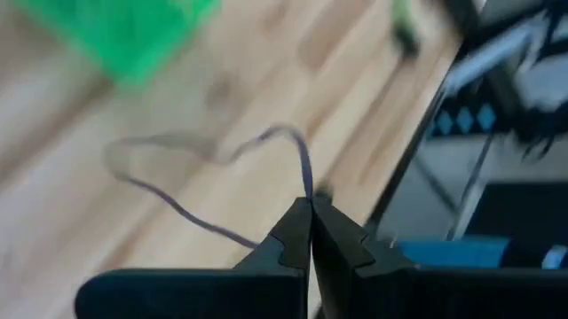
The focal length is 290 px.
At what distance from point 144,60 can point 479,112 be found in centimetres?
63.3

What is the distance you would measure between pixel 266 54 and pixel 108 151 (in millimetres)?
186

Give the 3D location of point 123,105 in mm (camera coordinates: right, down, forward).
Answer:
(-140, -48, 246)

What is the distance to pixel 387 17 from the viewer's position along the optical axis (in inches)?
16.55

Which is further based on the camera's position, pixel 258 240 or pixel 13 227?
pixel 258 240

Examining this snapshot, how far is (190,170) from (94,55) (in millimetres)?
123

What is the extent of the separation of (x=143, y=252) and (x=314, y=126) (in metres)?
0.22

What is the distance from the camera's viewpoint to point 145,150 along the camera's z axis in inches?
10.02

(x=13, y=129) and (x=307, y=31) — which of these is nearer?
(x=13, y=129)

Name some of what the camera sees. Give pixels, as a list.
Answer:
- thin rubber band (192, 159)

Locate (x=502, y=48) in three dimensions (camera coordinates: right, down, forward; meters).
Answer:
(0.346, -0.182, 0.453)

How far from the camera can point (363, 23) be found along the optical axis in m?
0.40

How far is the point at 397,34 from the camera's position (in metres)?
0.43

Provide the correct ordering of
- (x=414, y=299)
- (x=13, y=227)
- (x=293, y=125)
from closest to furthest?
1. (x=414, y=299)
2. (x=13, y=227)
3. (x=293, y=125)

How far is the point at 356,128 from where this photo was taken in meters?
0.38

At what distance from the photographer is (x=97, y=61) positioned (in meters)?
0.24

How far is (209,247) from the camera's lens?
0.923ft

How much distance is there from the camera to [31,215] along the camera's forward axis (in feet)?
0.70
